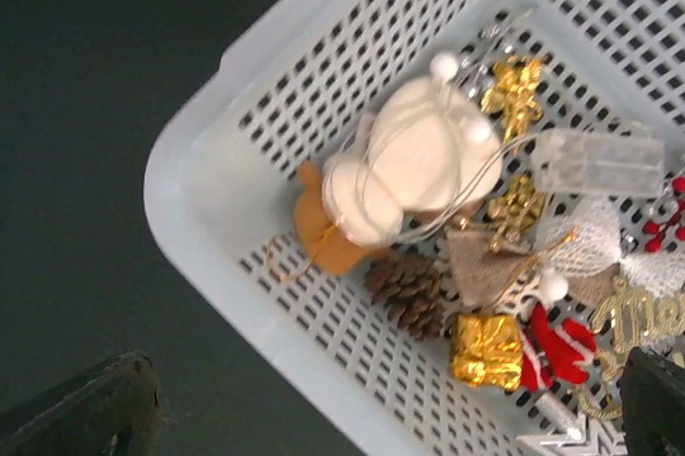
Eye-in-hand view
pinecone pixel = <410, 294>
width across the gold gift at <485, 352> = 3.6 centimetres.
